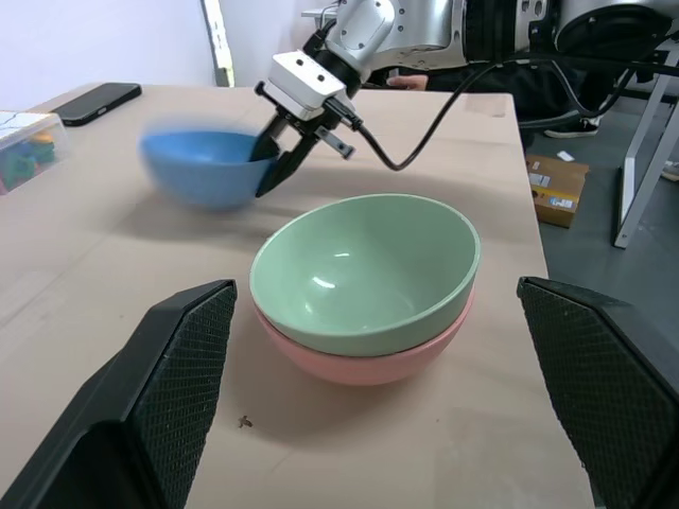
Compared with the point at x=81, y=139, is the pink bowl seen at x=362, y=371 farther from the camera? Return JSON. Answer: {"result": false}
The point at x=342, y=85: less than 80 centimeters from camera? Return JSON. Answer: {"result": true}
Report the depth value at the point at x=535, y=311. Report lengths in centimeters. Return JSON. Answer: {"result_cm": 9.6}
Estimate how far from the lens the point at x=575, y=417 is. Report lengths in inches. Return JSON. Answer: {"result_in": 3.1}
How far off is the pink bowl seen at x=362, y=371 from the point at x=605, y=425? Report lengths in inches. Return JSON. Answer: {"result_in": 6.3}
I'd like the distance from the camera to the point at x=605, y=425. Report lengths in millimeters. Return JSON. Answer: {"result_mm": 69}
